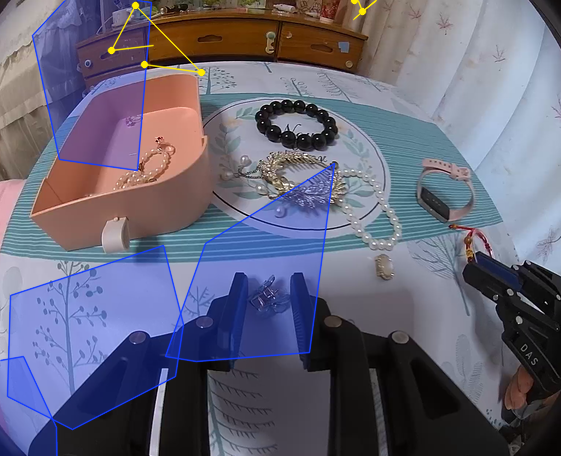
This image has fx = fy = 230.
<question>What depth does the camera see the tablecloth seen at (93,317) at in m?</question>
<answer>about 0.100m</answer>
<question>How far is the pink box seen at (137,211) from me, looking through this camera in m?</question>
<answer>about 0.114m</answer>
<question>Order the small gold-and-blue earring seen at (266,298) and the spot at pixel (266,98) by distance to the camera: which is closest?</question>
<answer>the small gold-and-blue earring seen at (266,298)</answer>
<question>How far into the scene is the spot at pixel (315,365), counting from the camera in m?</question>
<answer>about 0.067m</answer>
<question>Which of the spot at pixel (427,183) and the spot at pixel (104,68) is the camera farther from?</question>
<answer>the spot at pixel (104,68)</answer>
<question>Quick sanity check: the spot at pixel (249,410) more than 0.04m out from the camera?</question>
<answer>yes</answer>
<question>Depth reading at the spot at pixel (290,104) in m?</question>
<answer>about 0.236m</answer>
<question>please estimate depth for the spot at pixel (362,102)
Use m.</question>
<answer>about 0.306m</answer>
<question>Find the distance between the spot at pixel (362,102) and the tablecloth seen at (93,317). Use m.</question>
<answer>about 0.421m</answer>
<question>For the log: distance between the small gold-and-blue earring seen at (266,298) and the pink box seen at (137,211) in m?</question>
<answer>about 0.093m</answer>
